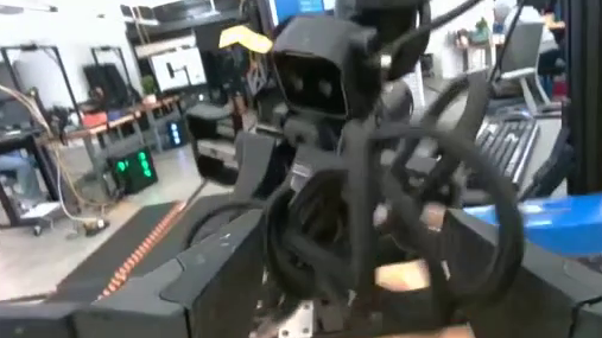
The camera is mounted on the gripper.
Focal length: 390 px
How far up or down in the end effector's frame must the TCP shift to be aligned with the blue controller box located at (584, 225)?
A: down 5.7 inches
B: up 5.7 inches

A

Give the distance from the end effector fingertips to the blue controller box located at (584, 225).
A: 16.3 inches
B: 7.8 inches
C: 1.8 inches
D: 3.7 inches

A

